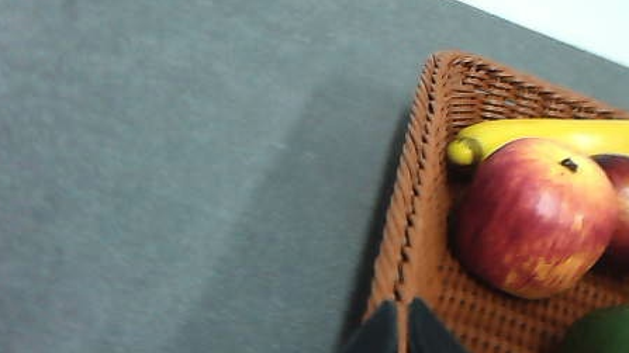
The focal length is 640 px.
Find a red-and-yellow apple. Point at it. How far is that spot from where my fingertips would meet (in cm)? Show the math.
Where the fingertips would meet: pixel (408, 318), depth ≈ 12.3 cm
Red-and-yellow apple: pixel (538, 207), depth ≈ 27.5 cm
Ahead = object depth - fingertip depth = 27.5 - 12.3 = 15.2 cm
Right of the fingertips ≈ 5.7 cm
Down from the fingertips ≈ -1.2 cm
Total distance = √(ahead² + right² + down²) = √(15.2² + 5.7² + (-1.2)²) = 16.3 cm
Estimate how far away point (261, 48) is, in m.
0.452
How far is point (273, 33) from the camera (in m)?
0.479
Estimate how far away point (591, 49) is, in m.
0.732
